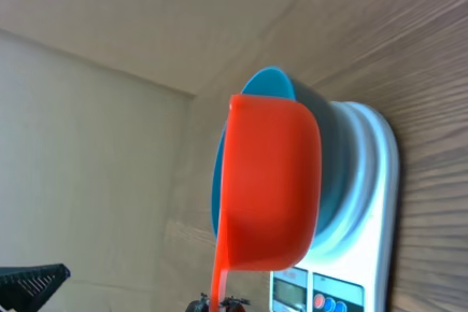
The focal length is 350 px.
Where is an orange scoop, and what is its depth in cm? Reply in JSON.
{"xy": [272, 151], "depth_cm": 9.8}
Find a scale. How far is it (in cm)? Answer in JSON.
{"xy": [327, 294], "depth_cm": 30.0}
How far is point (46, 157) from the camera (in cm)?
96.6
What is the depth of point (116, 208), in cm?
104.2
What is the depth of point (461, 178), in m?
0.23
